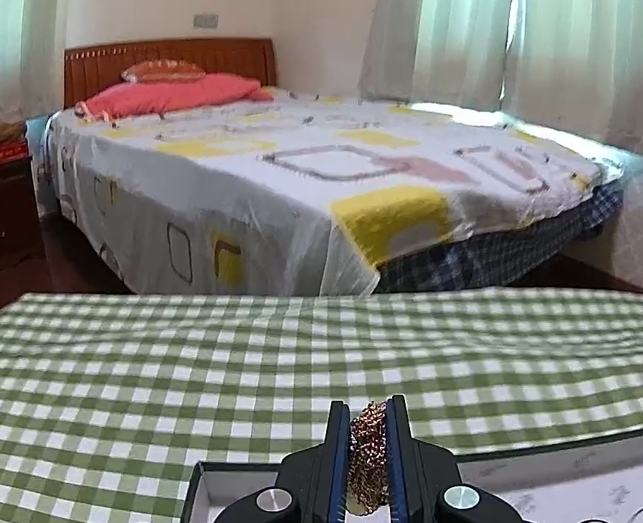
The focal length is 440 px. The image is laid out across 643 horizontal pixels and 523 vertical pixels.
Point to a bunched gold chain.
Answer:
[368, 460]

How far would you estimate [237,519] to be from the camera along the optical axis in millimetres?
69

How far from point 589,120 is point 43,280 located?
220.8cm

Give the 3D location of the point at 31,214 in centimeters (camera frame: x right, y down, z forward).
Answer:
(-132.2, -24.4, 167.3)

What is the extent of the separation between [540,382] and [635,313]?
0.905 ft

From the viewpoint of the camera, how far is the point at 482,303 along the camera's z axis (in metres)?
0.48

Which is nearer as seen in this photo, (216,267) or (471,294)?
(471,294)

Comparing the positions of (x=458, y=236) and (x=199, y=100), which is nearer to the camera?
(x=458, y=236)

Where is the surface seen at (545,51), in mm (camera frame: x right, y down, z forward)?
(837, -843, 1407)

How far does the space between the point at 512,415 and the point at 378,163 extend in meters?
0.56

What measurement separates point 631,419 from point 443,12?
186.4 centimetres

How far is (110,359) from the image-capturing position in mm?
352

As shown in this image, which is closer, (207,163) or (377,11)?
(207,163)

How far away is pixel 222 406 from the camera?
31.2 cm

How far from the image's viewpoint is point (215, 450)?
0.27 meters

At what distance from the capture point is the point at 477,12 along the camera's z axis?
155.3 centimetres

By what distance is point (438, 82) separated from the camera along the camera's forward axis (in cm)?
177.8

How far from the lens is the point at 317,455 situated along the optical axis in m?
0.09
